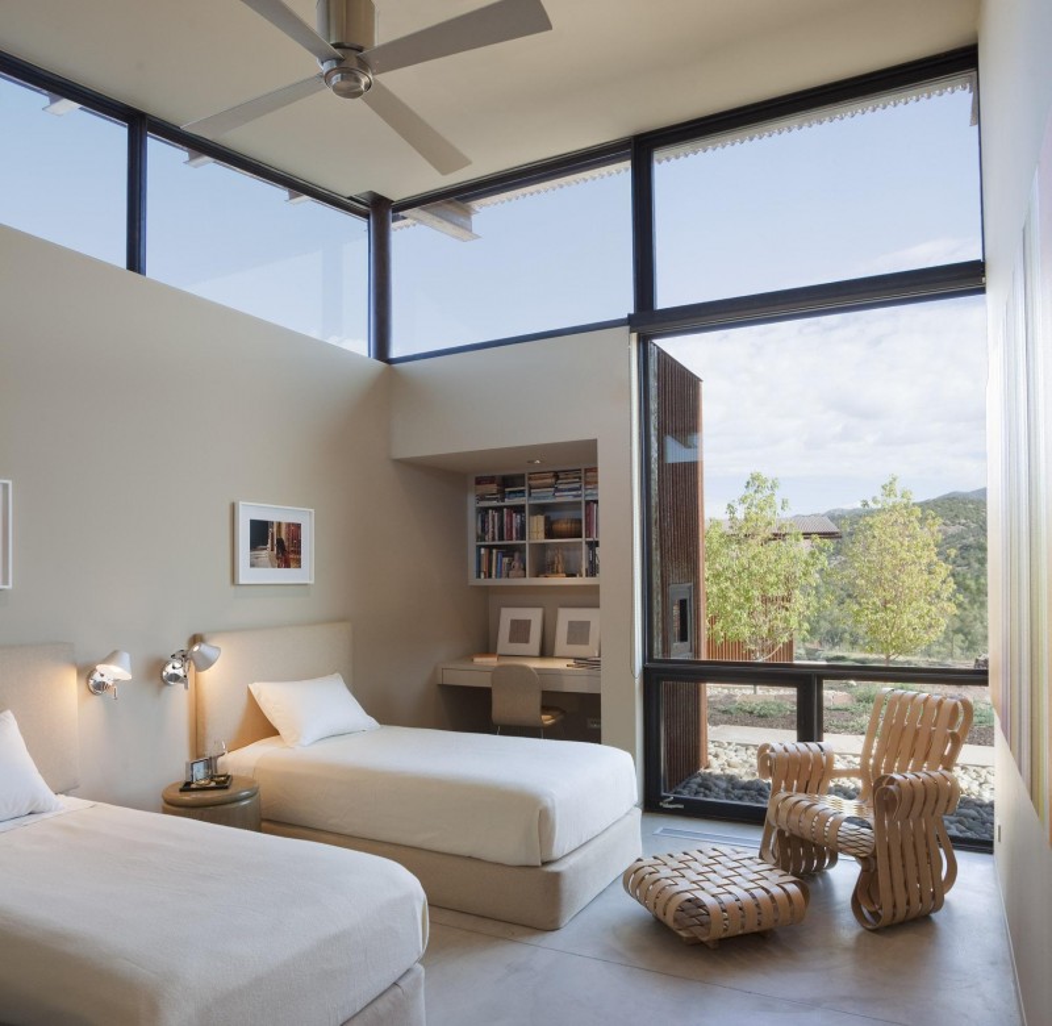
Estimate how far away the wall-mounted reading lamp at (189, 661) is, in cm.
419.1
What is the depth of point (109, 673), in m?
3.822
